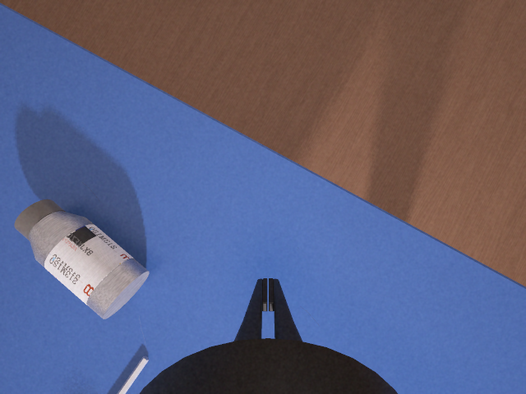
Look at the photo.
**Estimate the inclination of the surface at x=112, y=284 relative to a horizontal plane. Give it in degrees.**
20°

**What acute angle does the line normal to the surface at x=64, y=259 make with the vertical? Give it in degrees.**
1°

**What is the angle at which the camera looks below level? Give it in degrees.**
85°

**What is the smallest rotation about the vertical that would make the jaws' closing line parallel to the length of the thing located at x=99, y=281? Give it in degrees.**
39°

